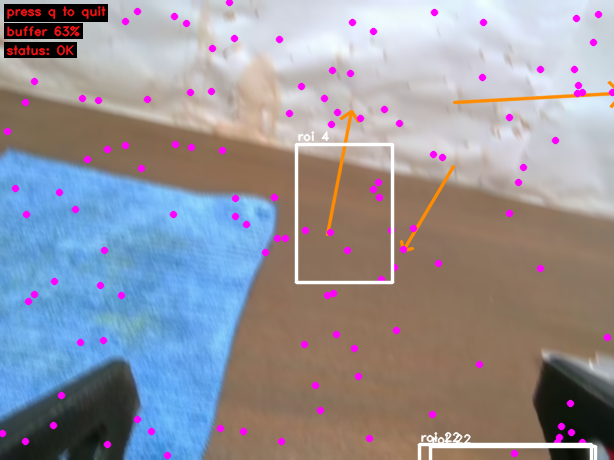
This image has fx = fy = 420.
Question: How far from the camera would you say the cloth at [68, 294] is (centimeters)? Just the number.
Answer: 31.1

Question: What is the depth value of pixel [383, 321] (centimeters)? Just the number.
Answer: 34.8

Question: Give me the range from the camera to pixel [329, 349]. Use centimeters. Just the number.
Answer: 31.3

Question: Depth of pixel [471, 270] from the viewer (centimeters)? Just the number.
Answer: 43.3

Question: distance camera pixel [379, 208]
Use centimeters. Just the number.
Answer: 50.7

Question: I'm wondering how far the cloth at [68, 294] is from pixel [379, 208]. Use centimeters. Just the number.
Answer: 33.7

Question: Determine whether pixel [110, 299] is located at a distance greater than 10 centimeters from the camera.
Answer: Yes

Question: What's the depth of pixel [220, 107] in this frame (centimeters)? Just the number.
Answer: 59.4

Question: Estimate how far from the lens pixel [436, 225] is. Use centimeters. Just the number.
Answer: 49.6

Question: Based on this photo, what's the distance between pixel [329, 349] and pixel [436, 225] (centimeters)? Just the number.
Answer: 24.9

